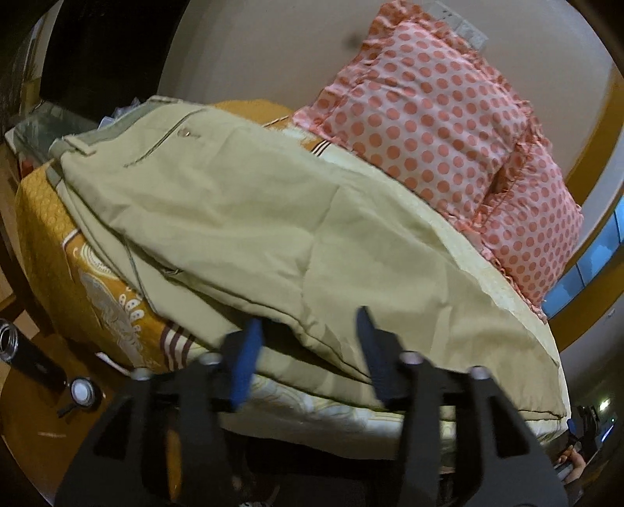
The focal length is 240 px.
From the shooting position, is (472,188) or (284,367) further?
(472,188)

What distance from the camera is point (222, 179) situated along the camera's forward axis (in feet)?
0.524

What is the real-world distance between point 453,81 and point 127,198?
24.12 inches

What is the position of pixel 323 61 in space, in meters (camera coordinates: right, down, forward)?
(0.030, -0.507, 0.472)

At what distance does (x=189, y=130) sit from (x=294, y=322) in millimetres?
189

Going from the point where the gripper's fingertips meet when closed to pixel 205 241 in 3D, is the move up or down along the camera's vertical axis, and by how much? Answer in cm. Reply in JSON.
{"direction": "up", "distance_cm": 4.3}

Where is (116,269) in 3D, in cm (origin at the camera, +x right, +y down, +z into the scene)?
(-10.2, 0.7, 9.4)

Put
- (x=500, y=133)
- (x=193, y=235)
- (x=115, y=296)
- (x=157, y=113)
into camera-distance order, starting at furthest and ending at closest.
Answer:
1. (x=500, y=133)
2. (x=157, y=113)
3. (x=193, y=235)
4. (x=115, y=296)

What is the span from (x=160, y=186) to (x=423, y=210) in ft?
1.464

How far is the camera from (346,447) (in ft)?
0.387

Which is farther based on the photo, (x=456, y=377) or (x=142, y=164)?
(x=142, y=164)

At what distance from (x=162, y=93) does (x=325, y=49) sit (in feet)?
1.833

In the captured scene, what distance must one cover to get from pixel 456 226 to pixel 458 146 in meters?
0.186

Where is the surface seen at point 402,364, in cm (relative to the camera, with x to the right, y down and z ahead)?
(3.1, 3.7, 7.3)

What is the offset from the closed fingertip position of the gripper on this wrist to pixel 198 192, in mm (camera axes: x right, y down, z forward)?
(-75, -77, 13)

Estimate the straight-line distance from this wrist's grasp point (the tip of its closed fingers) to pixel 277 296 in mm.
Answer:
26

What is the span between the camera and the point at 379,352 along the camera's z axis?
82mm

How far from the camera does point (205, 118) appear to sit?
0.622 ft

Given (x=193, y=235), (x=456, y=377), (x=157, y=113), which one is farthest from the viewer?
(x=157, y=113)

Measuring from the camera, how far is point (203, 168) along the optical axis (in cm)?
15.8

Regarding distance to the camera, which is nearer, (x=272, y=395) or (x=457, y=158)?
(x=272, y=395)

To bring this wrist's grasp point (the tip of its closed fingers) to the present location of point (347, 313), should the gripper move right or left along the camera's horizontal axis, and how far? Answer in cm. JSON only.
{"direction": "right", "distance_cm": 2.3}

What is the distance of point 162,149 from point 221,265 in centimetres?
12.4

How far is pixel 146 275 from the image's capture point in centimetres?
9.8

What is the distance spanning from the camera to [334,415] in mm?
106

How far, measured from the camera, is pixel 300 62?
1.582ft

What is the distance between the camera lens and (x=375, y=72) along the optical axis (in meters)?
0.397
